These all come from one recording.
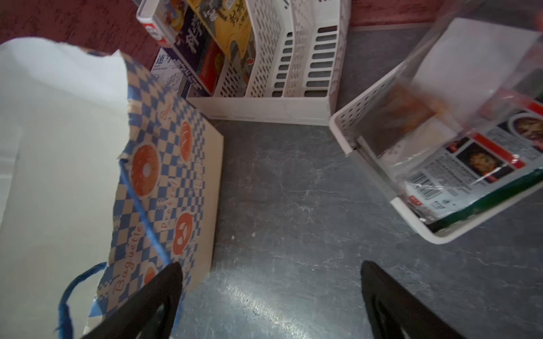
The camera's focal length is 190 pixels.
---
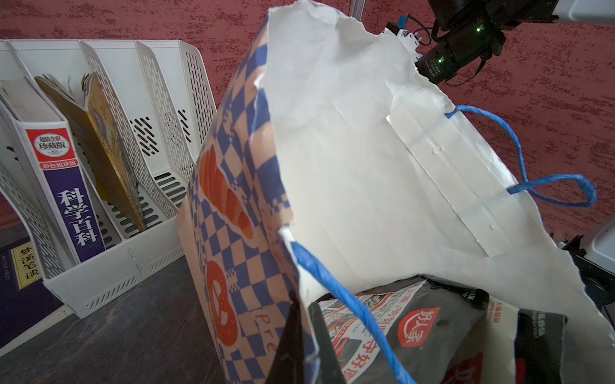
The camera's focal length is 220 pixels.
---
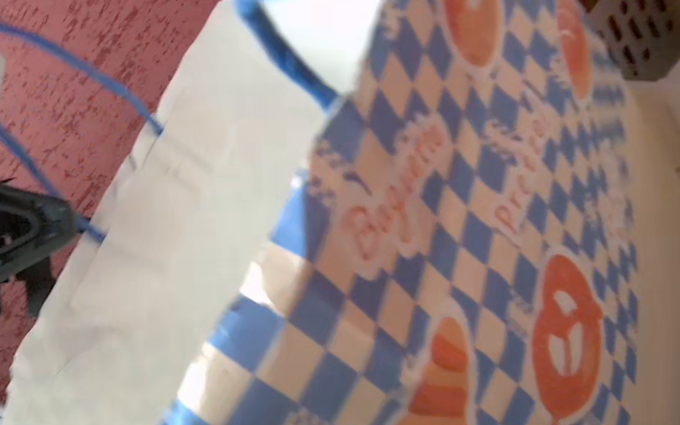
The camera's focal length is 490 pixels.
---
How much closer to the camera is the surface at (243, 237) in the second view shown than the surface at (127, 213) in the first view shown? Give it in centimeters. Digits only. 8.9
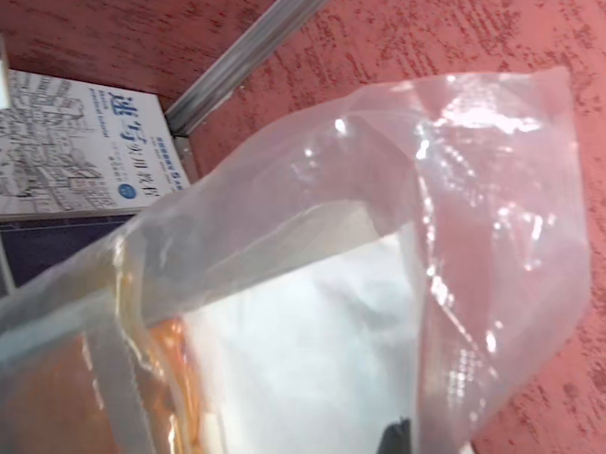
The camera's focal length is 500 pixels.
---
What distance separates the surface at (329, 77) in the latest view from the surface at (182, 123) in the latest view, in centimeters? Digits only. 28.6
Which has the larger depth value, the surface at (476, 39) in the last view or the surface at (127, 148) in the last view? surface at (127, 148) in the last view
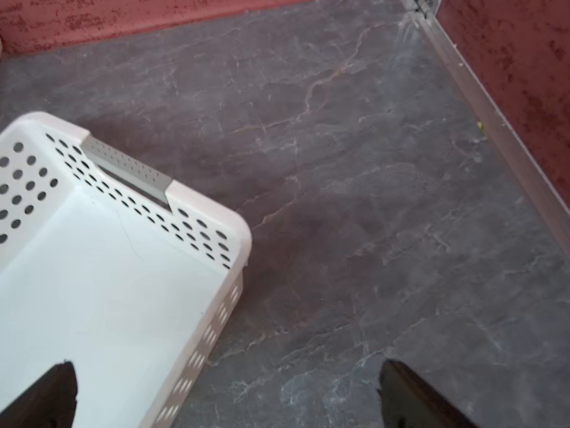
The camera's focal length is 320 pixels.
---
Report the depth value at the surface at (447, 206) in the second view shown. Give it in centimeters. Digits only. 25.3
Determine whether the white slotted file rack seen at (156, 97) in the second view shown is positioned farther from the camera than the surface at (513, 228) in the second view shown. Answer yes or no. yes
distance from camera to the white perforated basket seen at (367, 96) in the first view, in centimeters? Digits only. 31.1
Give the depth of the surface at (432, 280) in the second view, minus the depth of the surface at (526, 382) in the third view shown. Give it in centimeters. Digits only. 9.7
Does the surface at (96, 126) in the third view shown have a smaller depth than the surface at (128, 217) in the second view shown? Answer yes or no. no
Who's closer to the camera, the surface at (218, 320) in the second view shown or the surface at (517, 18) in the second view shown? surface at (218, 320) in the second view shown
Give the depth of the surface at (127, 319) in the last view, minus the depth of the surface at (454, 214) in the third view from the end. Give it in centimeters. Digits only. 8.0
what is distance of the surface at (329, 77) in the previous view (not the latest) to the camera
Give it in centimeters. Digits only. 67.8
